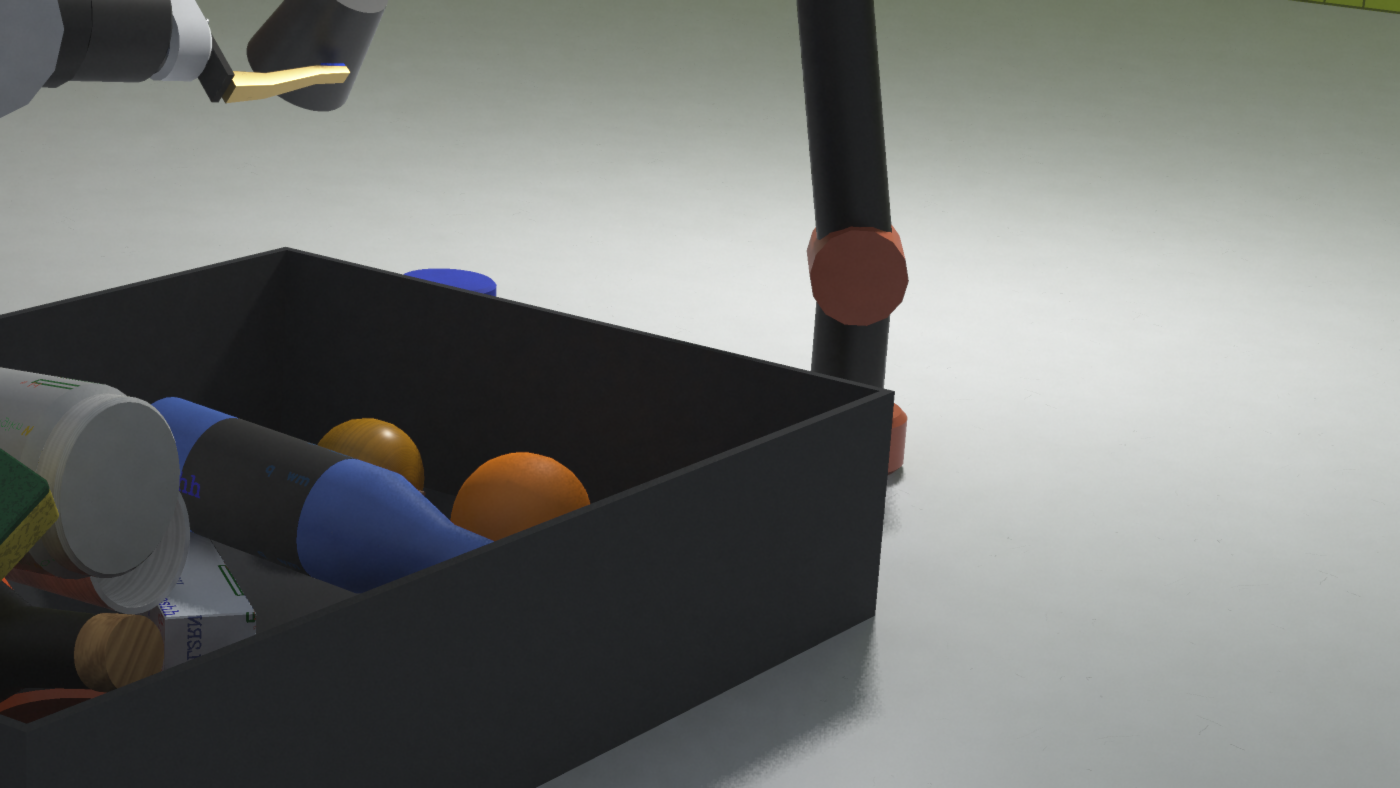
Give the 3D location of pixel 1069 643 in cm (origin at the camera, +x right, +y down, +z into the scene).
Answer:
(18.7, 12.6, 155.2)

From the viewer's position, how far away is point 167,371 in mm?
1673

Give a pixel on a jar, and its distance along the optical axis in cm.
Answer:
(91, 471), 126.9 cm

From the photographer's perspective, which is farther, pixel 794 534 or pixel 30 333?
pixel 30 333

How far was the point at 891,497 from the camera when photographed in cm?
176.5

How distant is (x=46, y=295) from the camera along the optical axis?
206.9cm

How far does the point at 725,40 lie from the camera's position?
3.254m

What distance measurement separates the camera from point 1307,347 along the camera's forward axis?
2163mm

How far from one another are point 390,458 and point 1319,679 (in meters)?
0.488

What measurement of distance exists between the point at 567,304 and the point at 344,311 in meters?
0.431

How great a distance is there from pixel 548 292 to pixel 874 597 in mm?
656

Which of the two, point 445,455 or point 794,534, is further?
point 445,455

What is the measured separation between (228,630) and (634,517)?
0.200m

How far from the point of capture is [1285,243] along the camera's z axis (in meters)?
2.483

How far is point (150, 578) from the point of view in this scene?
4.657 feet

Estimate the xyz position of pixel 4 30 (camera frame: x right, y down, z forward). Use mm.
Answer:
(-386, -202, 1702)

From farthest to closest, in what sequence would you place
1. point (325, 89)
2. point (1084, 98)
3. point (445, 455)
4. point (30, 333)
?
point (1084, 98)
point (325, 89)
point (445, 455)
point (30, 333)

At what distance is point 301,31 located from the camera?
1.902m
